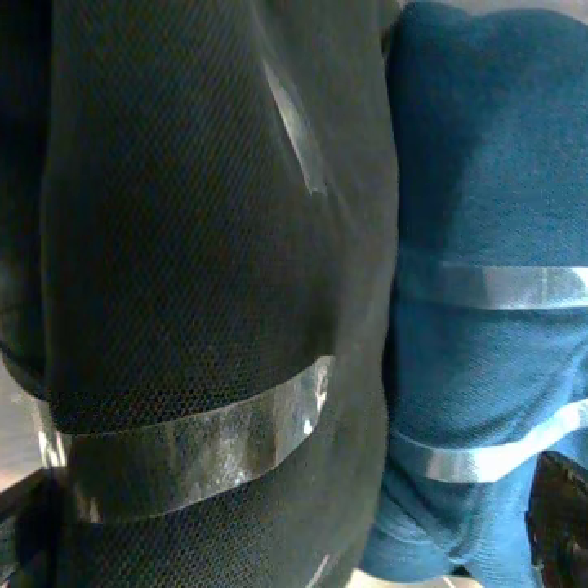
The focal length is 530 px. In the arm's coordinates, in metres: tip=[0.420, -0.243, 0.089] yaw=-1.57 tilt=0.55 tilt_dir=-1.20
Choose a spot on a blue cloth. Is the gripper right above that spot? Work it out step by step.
Blue cloth: at (582, 138)
Spot straight below the gripper: (305, 479)
Offset right in the picture ≈ 0.097 m
Offset up in the picture ≈ 0.062 m
Picture right, in the arm's axes = (cos(yaw), sin(yaw)) = (cos(-1.57), sin(-1.57)) = (0.001, -1.000)
Picture up, in the arm's axes = (-sin(yaw), cos(yaw)) = (1.000, 0.001)
Move = offset right × picture right + offset up × picture up = 0.097 × (0.001, -1.000) + 0.062 × (1.000, 0.001) = (0.062, -0.097) m
Target = tip + move = (0.420, -0.243) + (0.062, -0.097) = (0.482, -0.340) m
Distance to move = √(0.062² + (-0.097)²) = 0.115 m
Lined up (within 0.02 m)? 0.115 ≥ 0.02, so no
